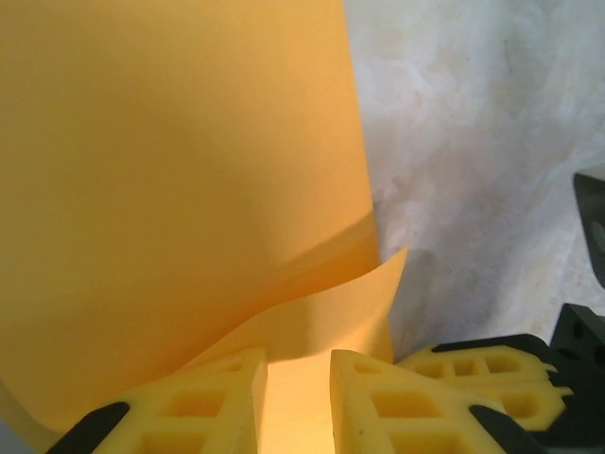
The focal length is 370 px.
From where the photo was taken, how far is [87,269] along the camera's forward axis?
0.07 metres

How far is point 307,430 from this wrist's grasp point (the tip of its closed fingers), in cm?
4.1

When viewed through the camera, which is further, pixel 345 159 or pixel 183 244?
pixel 345 159

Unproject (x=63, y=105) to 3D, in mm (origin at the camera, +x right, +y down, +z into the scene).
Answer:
(-38, -21, 61)

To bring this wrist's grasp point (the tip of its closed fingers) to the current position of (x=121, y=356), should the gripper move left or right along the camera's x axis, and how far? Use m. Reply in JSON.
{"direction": "left", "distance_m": 0.038}

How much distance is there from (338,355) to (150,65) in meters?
0.07

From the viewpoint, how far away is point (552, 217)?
205mm

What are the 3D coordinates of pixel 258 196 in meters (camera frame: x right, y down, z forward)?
(-0.009, -0.008, 0.087)

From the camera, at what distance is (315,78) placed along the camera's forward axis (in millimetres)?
88

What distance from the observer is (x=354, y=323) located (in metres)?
0.12

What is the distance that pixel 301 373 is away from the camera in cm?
11.0

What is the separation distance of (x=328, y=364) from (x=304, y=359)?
1.2 cm

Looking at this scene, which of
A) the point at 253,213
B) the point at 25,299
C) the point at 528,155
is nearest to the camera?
the point at 25,299

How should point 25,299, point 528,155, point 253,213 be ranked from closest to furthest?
point 25,299
point 253,213
point 528,155

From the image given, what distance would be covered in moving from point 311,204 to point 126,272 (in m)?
0.05

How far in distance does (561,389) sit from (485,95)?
0.320 ft

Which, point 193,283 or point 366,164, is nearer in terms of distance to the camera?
point 193,283

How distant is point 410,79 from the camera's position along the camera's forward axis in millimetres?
108

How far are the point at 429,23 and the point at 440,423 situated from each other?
0.338 feet

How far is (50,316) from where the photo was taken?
0.07 metres

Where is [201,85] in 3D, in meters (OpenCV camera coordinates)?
(-0.019, -0.028, 0.073)

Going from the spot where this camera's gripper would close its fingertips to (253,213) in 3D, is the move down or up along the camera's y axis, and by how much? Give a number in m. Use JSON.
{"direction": "up", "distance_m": 0.038}

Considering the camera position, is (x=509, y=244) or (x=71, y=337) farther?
(x=509, y=244)

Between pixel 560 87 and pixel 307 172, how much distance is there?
5.79 inches

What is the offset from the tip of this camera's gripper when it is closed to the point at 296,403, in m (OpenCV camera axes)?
(-0.001, 0.018, 0.019)

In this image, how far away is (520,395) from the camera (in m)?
0.10

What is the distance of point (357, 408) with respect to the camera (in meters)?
0.06
